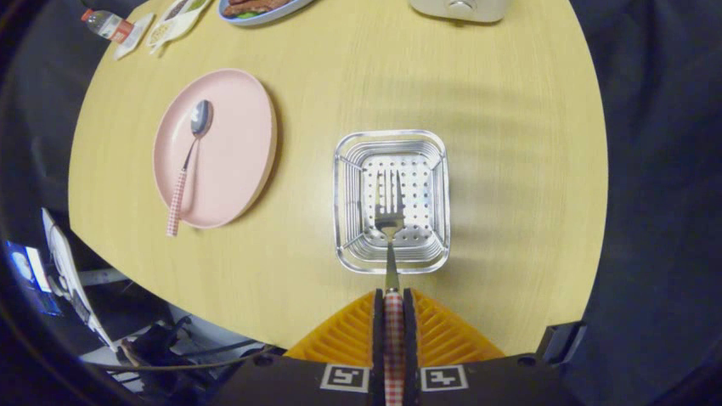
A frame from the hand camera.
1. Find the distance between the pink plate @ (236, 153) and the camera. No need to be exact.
approx. 12 in
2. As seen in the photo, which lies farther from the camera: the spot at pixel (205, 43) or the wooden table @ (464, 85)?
the spot at pixel (205, 43)
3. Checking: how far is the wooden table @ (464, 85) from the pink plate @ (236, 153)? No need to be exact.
approx. 11 in
